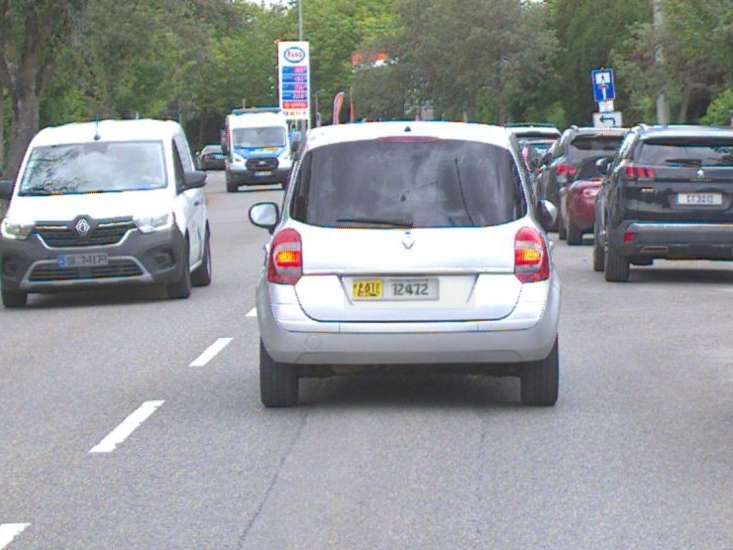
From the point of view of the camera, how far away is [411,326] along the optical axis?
57.8 ft

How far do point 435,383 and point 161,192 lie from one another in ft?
50.5

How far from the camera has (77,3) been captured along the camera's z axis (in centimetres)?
5287

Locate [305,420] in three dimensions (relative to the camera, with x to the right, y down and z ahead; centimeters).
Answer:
(-33, 77, 1820)

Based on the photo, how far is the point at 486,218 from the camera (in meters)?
17.6

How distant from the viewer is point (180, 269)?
32870 millimetres

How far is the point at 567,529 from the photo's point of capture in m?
13.2

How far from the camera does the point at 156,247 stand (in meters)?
32.8

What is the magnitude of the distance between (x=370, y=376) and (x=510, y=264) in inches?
36.7

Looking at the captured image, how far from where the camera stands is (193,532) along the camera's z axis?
13.3 metres

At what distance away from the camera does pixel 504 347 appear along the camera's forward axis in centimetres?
1765

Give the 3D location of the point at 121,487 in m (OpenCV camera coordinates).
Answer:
(-1.09, 0.94, 15.19)

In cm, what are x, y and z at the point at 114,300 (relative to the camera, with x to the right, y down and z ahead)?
(-246, 25, 3321)

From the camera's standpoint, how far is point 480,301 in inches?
698

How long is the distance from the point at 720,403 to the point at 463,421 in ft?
6.85
